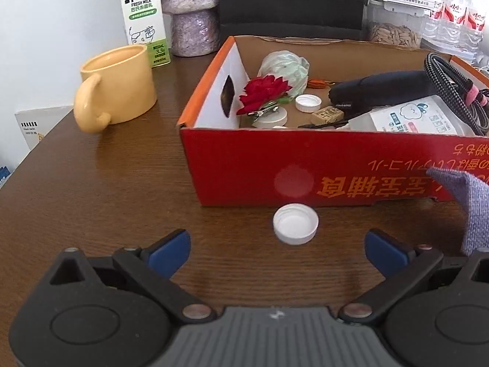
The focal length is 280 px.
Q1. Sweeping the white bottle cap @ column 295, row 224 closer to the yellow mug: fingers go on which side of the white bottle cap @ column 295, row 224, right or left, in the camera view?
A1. right

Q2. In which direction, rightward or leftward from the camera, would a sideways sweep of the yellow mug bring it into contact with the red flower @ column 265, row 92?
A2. rightward

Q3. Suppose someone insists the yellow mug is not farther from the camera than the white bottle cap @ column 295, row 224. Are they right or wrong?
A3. wrong

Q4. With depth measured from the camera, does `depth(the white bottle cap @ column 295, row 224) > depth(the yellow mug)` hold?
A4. no

